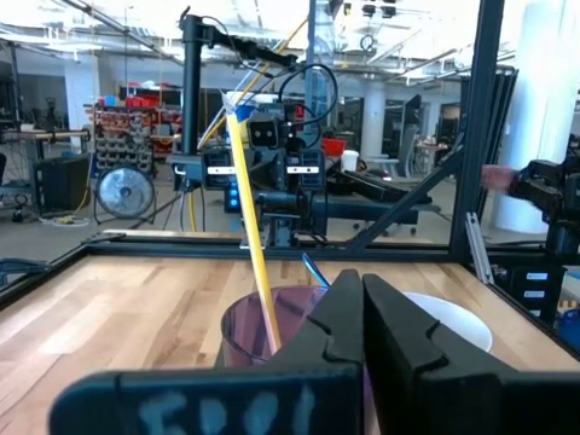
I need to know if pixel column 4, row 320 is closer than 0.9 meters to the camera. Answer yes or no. Yes
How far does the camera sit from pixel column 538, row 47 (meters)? 3.111
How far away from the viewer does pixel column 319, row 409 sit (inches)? 1.4
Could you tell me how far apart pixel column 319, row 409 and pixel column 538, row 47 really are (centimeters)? 400.2
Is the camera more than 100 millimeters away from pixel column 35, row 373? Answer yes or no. Yes
